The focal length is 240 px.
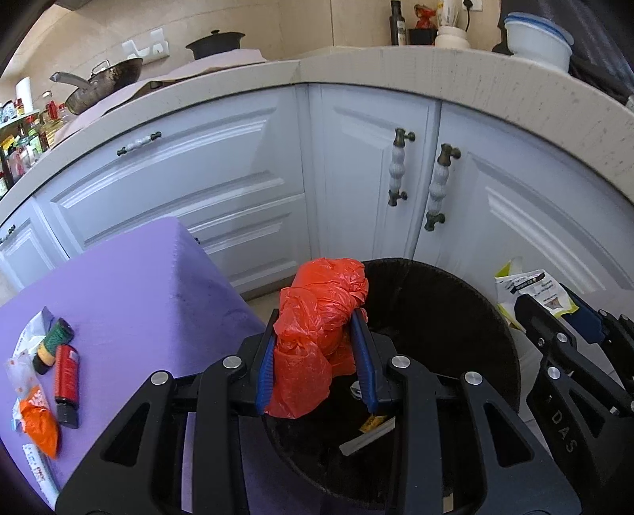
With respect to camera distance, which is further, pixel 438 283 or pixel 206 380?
pixel 438 283

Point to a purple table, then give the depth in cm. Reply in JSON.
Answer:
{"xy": [130, 285], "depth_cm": 18.2}

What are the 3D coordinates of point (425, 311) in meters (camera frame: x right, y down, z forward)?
(0.144, 0.074, 0.302)

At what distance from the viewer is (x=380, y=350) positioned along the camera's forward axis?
3.30 inches

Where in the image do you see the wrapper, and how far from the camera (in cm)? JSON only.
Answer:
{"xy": [526, 288], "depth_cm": 10.5}

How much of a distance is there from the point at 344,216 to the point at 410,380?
52.6 centimetres

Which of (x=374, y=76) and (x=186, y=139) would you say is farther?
(x=186, y=139)

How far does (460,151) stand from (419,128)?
6.7cm

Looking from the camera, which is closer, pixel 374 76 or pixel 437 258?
pixel 374 76

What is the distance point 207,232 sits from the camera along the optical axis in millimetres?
627

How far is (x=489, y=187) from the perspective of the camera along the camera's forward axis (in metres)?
0.208

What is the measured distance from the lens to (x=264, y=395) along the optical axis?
0.069 meters

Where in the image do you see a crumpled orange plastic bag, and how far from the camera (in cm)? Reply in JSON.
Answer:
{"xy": [317, 317], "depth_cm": 10.0}

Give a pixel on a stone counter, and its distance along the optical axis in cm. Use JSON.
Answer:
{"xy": [436, 67], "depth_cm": 16.9}

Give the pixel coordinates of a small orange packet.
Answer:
(39, 427)

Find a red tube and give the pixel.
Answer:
(67,375)

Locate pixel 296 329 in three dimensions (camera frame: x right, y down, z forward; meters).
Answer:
(-0.009, 0.029, 0.093)

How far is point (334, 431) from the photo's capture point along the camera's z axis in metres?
0.274

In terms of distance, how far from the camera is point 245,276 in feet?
2.572

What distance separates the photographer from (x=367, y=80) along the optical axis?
0.915 ft

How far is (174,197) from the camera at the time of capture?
1.720 feet

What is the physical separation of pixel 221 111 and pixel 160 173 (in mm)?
205

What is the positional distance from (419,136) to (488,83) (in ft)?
0.450
